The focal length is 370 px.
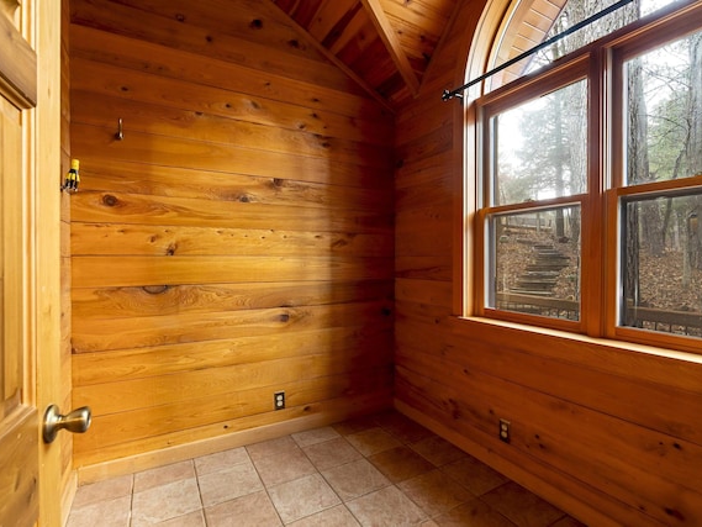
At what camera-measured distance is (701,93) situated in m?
1.39

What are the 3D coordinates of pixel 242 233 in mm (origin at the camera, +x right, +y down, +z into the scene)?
(-670, -183, 2323)

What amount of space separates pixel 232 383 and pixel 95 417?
0.70 m

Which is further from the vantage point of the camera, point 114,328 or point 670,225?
point 114,328

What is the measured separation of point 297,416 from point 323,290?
864 millimetres

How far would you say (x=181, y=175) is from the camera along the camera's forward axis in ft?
7.12

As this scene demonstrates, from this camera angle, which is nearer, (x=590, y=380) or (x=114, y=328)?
(x=590, y=380)

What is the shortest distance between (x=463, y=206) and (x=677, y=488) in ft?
5.07

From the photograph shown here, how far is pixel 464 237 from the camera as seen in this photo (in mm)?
2202

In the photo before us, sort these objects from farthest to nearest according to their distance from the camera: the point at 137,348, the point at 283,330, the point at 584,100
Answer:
the point at 283,330
the point at 137,348
the point at 584,100

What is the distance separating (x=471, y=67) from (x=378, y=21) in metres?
0.61

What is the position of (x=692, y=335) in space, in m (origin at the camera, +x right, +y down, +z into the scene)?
(1.31, 0.27, 1.39)

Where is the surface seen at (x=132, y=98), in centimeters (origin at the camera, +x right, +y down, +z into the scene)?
(-118, -90, 206)

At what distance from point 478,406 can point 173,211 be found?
6.80ft

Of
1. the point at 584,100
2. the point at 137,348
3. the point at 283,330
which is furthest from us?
the point at 283,330

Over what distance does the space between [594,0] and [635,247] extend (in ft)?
3.99

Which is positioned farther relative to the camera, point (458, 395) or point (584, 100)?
point (458, 395)

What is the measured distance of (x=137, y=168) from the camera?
206cm

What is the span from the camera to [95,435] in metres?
2.01

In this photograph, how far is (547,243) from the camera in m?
1.90

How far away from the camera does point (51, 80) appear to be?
710 mm

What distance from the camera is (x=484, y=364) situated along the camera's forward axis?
2.07 metres

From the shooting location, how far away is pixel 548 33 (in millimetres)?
1970
